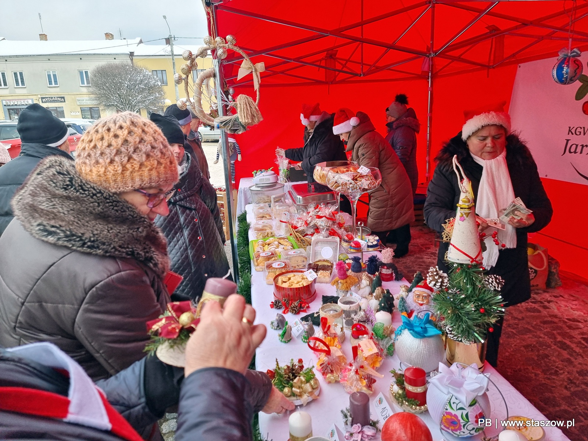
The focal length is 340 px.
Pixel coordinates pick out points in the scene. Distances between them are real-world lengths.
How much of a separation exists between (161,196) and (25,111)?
7.57ft

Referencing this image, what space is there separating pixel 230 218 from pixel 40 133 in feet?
5.38

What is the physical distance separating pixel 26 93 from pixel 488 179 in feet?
102

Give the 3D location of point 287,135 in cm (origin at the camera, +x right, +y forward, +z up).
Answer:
(-14, 726, 180)

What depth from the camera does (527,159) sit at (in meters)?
2.09

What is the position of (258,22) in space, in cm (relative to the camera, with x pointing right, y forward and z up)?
(-44, 423, 244)

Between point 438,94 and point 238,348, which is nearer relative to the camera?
point 238,348

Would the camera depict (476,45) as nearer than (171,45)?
Yes

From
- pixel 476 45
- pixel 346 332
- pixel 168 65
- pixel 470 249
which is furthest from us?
pixel 168 65

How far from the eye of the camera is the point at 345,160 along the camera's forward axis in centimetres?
489

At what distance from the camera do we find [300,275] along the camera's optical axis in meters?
2.07

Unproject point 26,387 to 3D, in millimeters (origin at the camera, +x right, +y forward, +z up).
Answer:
(-406, 522, -254)

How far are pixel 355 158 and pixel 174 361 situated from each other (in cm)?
365

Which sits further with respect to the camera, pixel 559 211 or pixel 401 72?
pixel 401 72

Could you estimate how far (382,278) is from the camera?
2168mm

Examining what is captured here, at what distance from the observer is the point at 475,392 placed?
0.98 metres

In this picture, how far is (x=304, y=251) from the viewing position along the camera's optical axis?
8.12 feet

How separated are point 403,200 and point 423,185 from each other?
260 centimetres

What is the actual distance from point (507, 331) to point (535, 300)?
80cm

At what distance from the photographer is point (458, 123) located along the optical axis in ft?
19.5

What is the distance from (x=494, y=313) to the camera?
3.96 feet

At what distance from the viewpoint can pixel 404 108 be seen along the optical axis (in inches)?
202

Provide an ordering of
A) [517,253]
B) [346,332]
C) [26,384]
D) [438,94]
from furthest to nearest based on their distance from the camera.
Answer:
[438,94] → [517,253] → [346,332] → [26,384]
